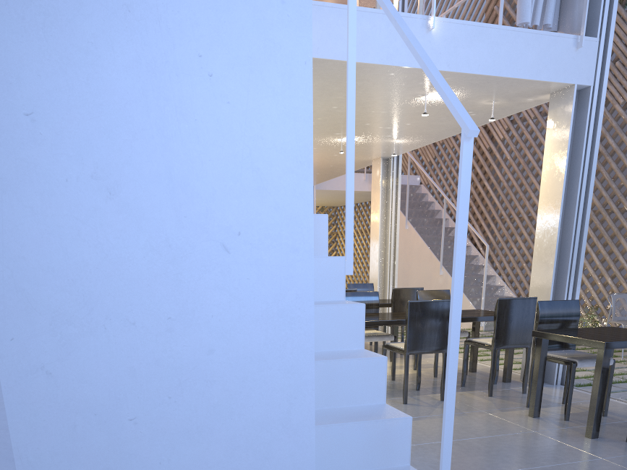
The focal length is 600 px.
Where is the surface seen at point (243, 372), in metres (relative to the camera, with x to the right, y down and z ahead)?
(-0.05, 0.08, 0.38)

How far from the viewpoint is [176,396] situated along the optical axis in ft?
1.21

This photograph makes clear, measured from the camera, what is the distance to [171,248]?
14.7 inches

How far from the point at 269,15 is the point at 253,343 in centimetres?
18

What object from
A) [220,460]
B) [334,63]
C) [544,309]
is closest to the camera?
[220,460]

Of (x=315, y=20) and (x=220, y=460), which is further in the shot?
(x=315, y=20)

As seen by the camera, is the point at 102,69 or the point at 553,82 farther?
the point at 553,82

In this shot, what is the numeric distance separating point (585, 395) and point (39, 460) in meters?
2.62

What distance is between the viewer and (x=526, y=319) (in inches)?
101

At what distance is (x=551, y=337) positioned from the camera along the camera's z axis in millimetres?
2089

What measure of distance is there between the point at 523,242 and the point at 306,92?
541cm

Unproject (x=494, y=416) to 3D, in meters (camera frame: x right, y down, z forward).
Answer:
(0.68, 0.65, 2.16)

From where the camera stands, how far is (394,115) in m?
3.29

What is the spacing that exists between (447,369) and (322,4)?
1761mm

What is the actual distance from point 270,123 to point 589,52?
271 centimetres

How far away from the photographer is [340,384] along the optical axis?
110 centimetres

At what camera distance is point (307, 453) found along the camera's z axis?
39 cm

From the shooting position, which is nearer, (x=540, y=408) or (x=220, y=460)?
(x=220, y=460)

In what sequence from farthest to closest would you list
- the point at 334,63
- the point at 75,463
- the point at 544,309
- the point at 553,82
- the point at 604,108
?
the point at 604,108, the point at 553,82, the point at 334,63, the point at 544,309, the point at 75,463

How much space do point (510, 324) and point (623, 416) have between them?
0.59 meters

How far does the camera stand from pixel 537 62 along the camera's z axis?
2.71 m

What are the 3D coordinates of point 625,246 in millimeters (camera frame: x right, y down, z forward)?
(2217, 89, 4481)

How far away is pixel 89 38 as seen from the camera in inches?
14.4
